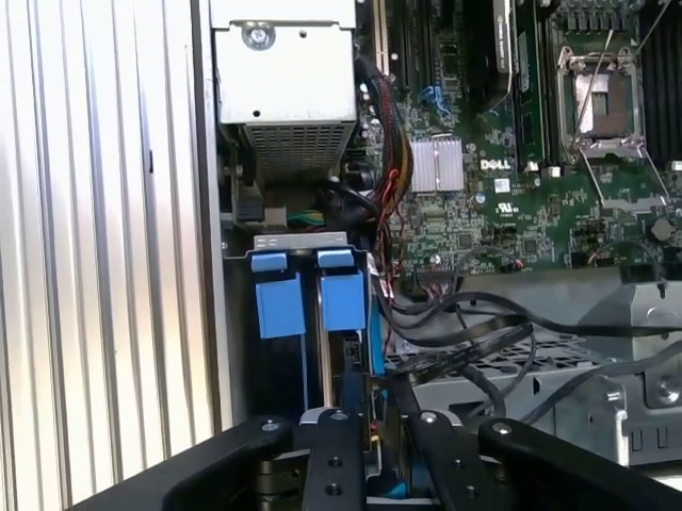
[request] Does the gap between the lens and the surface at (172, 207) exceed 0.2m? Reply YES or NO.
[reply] YES.
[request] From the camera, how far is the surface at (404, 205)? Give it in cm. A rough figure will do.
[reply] Close to 34cm.
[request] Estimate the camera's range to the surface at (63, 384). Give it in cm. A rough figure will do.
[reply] 33cm or so.
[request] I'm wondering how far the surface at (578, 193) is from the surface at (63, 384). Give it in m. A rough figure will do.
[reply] Roughly 0.45m.
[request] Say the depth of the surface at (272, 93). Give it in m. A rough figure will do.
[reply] About 0.19m.
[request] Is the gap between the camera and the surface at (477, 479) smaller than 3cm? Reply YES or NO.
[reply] NO.
